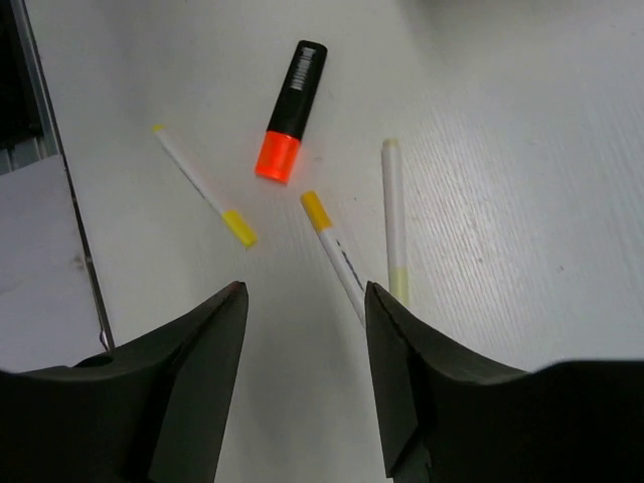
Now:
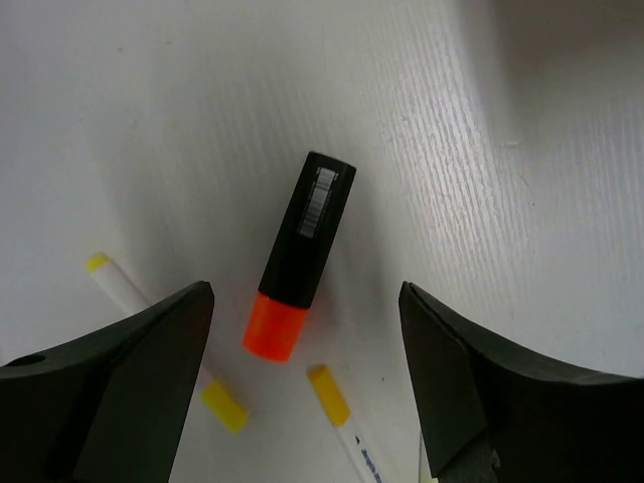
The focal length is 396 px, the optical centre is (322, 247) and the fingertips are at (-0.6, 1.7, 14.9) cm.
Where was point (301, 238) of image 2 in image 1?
[293, 91]
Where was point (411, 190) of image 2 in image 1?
[364, 62]
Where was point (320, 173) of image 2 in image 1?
[304, 50]
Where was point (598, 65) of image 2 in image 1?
out of view
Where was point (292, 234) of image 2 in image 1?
[288, 89]
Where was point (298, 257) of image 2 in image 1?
[293, 103]
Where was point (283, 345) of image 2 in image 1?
[283, 168]
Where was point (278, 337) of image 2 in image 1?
[279, 162]
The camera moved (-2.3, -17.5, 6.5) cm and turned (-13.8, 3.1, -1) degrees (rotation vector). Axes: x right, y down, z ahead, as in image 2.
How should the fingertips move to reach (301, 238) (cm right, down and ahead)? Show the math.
Same point in image 1: (293, 91)
Lens distortion: small
Without the rotation = (293, 91) rotated by (13.8, -3.1, 1) degrees = (270, -36)
Shift in y = -36 - 238 = -274 px
Pixels from centre = -36 - 247 = -283 px
Depth = (focal length × move down - pixels from centre × move ahead) / shift = (396 × (-17.5) - (-283) × 6.5) / (-274) = (-6930 - (-1839.5)) / (-274) = -5090.5 / (-274) = 18.6 cm
Right of the camera = (x - centre x) × depth / focal length = (301 - 322) × 18.6 / 396 = -1.0 cm
Down from the camera = (y - centre y) × depth / focal length = (238 - 247) × 18.6 / 396 = -0.4 cm
Offset = (right, down, depth) - fingertips = (-1.0, -0.4, 18.6) - (-0.6, 1.7, 14.9) = (-0.4, -2.1, 3.7) cm
Between the fingers? no
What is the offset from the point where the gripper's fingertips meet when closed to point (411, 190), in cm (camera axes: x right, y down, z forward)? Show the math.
Same point in image 1: (364, 62)
Lens distortion: small
Without the rotation = (364, 62) rotated by (13.8, -3.1, 1) degrees = (352, -70)
Shift in y = -70 - 190 = -260 px
Pixels from centre = -70 - 247 = -317 px
Depth = (focal length × move down - pixels from centre × move ahead) / shift = (396 × (-17.5) - (-317) × 6.5) / (-260) = (-6930 - (-2060.5)) / (-260) = -4869.5 / (-260) = 18.7 cm
Right of the camera = (x - centre x) × depth / focal length = (411 - 322) × 18.7 / 396 = 4.2 cm
Down from the camera = (y - centre y) × depth / focal length = (190 - 247) × 18.7 / 396 = -2.7 cm
Offset = (right, down, depth) - fingertips = (4.2, -2.7, 18.7) - (-0.6, 1.7, 14.9) = (4.8, -4.4, 3.8) cm
Between the fingers? no
